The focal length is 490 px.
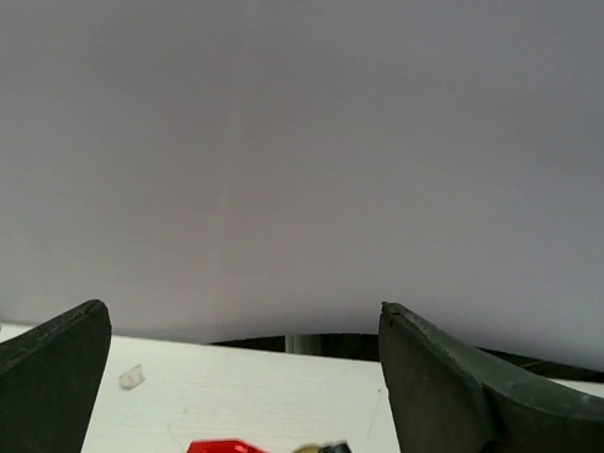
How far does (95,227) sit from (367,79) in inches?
10.79

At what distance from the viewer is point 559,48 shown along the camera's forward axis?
0.362 m

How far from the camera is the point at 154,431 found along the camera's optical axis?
18.52 inches

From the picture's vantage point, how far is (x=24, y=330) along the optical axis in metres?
0.508

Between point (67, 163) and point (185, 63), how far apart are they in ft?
0.445

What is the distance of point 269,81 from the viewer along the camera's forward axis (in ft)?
1.186

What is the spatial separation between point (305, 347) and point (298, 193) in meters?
0.245

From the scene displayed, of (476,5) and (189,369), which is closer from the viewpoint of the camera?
(476,5)

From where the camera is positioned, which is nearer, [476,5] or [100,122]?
[476,5]

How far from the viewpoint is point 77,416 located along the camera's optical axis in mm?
117

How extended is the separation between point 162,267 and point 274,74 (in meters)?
0.237

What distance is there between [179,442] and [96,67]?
0.359m

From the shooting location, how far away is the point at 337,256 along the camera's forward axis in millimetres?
510

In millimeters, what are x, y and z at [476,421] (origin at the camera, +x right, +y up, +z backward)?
(29, -33, -81)

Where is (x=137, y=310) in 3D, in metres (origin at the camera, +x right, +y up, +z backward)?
(-0.186, -0.095, -0.530)

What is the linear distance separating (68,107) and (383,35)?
235 mm

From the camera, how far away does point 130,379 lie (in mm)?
501

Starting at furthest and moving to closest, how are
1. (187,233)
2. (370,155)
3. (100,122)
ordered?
(187,233)
(370,155)
(100,122)

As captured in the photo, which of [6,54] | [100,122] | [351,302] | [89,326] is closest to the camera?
[89,326]

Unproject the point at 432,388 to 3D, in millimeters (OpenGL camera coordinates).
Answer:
(27, -34, -102)

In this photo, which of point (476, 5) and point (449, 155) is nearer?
point (476, 5)

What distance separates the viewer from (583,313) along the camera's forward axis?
60.2cm

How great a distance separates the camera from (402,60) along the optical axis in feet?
1.179
